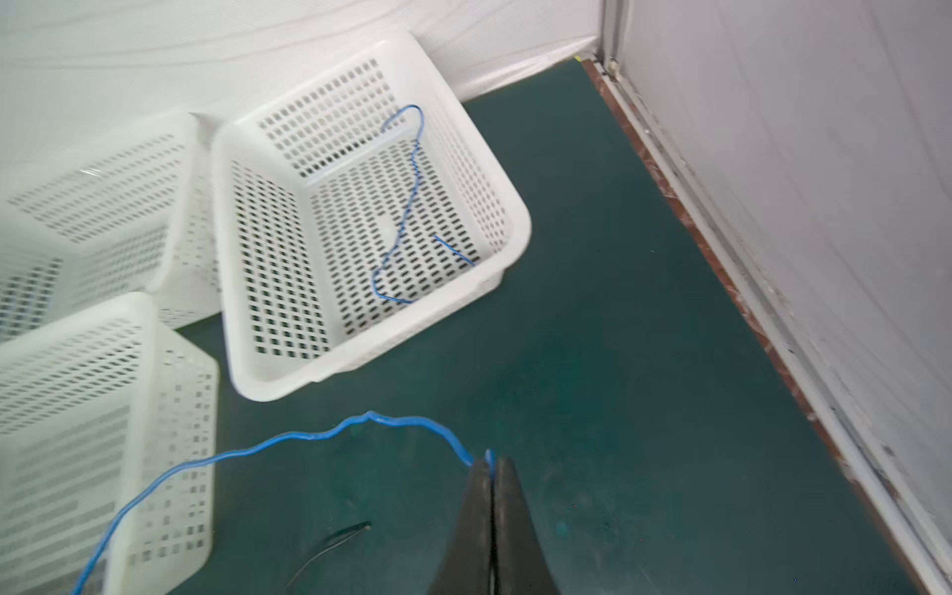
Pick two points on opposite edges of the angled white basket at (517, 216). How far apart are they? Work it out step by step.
Physical size ~ 27.0 cm
Edges: (219, 281), (486, 143)
Size in the image = sqrt((486 - 219)**2 + (281 - 143)**2) = 301 px
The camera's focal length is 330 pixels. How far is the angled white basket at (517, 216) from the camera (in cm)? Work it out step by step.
Distance = focal length * physical size / size in the image = 330 * 27.0 / 301 = 29.6 cm
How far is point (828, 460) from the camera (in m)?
0.254
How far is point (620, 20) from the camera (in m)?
0.458
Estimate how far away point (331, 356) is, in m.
0.252
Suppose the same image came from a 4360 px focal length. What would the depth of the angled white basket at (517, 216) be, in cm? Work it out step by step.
Distance = focal length * physical size / size in the image = 4360 * 27.0 / 301 = 391.1 cm
